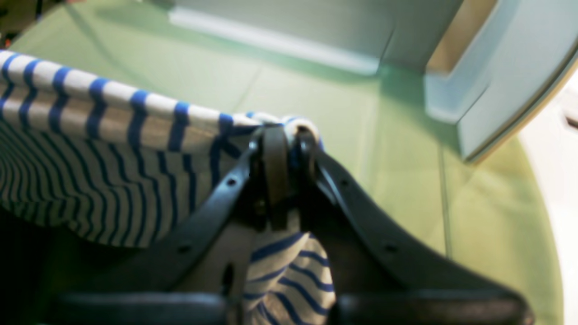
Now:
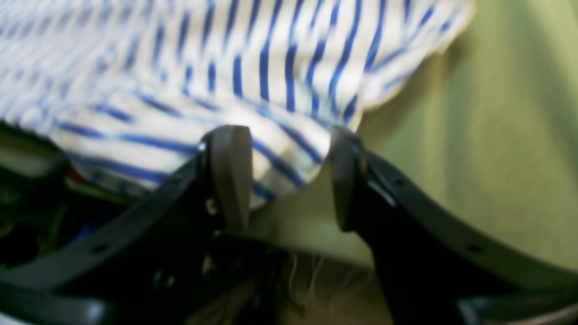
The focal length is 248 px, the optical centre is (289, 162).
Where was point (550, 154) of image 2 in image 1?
out of view
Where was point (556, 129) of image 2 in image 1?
out of view
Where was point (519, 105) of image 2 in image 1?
out of view
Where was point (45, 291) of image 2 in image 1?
on the gripper
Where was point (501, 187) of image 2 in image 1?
out of view
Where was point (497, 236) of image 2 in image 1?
out of view
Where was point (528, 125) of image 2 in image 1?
out of view
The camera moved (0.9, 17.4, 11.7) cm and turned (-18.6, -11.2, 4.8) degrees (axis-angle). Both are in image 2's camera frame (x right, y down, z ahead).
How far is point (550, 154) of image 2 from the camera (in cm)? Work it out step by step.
In image 1: out of view, so can't triangulate
Depth ~ 16.0 cm
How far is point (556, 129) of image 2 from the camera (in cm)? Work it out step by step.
In image 1: out of view, so can't triangulate
Depth ~ 16.5 cm
